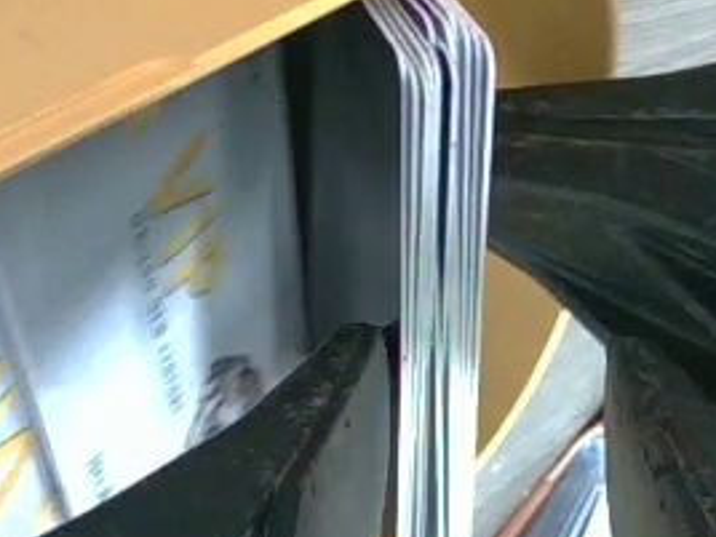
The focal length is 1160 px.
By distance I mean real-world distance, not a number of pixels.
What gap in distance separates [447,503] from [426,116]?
0.061 m

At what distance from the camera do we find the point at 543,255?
0.512 ft

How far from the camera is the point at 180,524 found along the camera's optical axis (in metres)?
0.083

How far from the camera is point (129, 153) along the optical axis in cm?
14.3

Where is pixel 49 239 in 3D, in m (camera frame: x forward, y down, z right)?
(0.138, -0.004, -0.035)

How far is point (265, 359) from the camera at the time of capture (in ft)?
0.571

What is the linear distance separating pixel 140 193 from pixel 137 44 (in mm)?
46

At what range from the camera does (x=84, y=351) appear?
0.485 feet

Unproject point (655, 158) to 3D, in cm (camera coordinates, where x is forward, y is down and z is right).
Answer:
(14.0, -1.4, 3.7)

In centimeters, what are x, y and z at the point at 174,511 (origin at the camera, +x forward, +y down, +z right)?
(8.6, 1.7, -1.3)

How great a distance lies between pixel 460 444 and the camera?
157 millimetres

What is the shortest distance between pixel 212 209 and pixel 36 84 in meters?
0.060

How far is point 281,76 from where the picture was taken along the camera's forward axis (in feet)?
0.515

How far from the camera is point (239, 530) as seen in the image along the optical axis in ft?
0.266

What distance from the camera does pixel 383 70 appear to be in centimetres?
12.8
